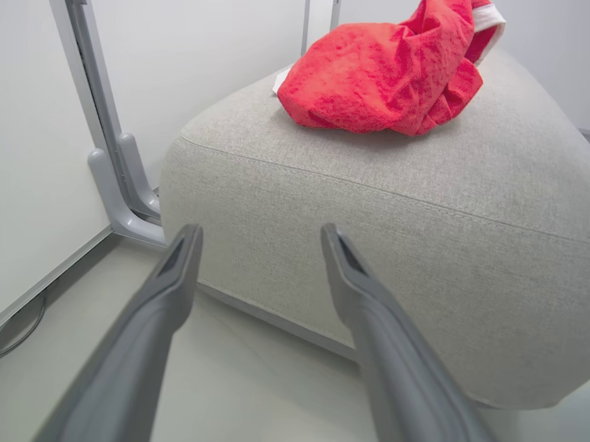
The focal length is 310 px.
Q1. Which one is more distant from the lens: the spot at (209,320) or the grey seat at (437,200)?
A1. spot at (209,320)

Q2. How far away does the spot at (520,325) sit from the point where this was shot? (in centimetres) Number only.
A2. 29.3

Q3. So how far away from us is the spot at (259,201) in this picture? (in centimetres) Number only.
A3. 34.9

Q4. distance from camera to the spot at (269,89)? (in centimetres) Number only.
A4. 47.0

